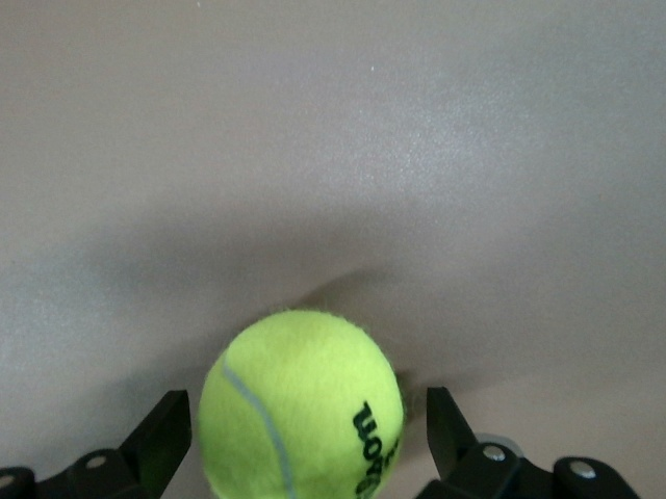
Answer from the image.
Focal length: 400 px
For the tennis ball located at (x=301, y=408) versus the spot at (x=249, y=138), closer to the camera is the tennis ball located at (x=301, y=408).
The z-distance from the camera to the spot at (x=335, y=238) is 6.4 in.
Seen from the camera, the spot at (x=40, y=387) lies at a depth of 6.6 in.
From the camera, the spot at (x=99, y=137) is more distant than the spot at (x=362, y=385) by 1.8 in.
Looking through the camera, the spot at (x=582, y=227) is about 6.4 in away.
